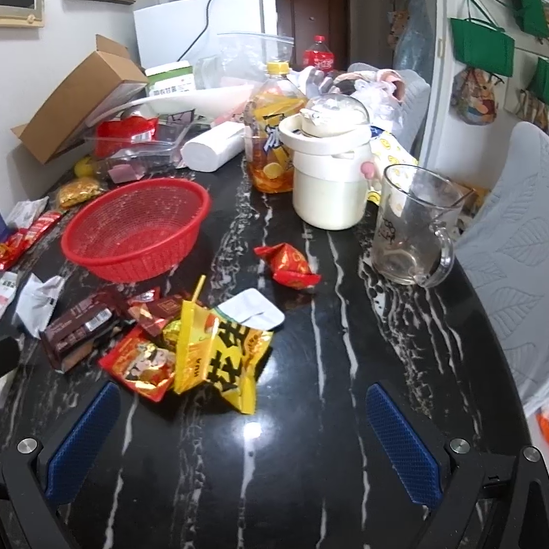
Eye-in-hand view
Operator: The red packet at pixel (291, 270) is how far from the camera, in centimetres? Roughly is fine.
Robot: 27 cm
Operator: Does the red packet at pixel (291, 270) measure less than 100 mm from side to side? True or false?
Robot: True
